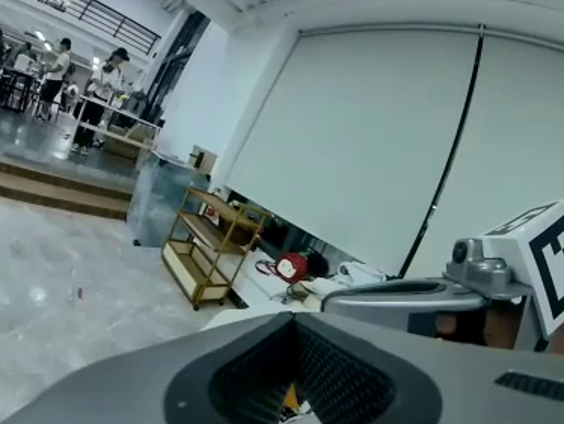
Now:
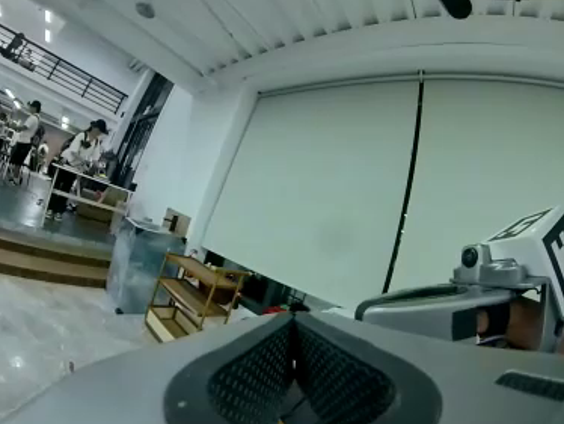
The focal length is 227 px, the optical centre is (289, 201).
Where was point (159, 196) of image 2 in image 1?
[186, 134]
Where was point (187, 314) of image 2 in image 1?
[204, 250]
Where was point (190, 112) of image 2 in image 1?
[225, 49]
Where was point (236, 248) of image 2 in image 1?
[259, 190]
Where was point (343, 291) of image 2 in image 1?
[369, 245]
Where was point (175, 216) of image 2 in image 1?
[201, 153]
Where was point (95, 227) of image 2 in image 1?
[121, 162]
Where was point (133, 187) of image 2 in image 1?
[161, 124]
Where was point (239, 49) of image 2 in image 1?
out of view
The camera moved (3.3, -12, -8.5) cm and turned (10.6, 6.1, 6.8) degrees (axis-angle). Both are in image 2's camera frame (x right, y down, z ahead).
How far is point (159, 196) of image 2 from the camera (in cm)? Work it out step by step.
Same point in image 1: (186, 134)
Lens distortion: too large to triangulate
Depth ≈ 269.9 cm
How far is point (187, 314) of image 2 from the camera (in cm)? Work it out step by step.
Same point in image 1: (204, 250)
Lens distortion: too large to triangulate
Depth ≈ 176.3 cm
